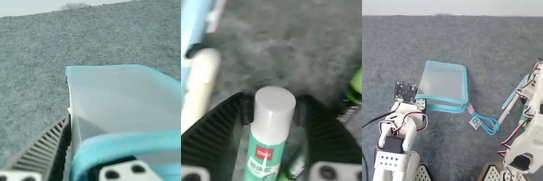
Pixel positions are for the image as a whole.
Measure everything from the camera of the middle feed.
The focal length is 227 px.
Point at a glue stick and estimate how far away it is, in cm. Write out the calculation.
Pixel: (268, 136)
Edges: (250, 132), (286, 138)
Apparent size = sqrt((286 - 250)^2 + (138 - 132)^2) = 36 px
Physical size: about 1.9 cm
Distance = focal length * physical size / apparent size = 227 * 1.9 / 36 = 12.0 cm
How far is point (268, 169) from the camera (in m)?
0.126
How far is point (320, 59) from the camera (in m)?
0.110
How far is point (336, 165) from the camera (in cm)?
7.5
